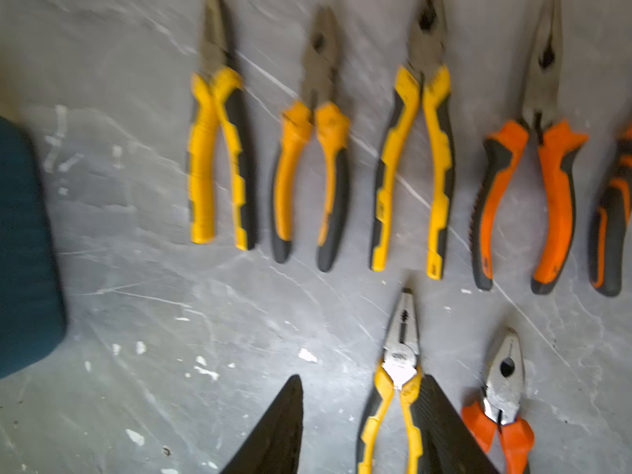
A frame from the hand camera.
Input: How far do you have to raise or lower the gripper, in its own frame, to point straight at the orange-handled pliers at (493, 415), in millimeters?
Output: down 87 mm
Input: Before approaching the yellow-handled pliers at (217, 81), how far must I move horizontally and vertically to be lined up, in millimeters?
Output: left 101 mm; up 96 mm
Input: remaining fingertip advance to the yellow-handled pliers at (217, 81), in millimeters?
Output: around 154 mm
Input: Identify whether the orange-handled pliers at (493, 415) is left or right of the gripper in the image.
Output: right
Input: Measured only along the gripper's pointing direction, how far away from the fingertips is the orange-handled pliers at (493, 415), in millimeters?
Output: around 46 mm
